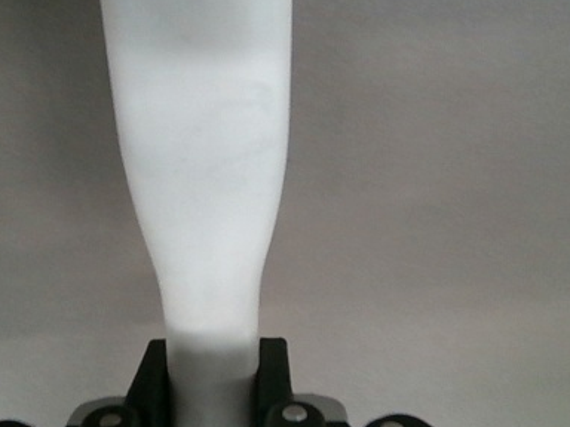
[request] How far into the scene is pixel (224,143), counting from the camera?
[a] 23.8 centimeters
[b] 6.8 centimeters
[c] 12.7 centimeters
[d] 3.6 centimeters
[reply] c
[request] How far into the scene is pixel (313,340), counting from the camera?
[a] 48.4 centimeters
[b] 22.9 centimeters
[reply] b
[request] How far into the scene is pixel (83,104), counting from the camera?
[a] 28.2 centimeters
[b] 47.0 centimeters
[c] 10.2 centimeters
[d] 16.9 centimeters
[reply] d
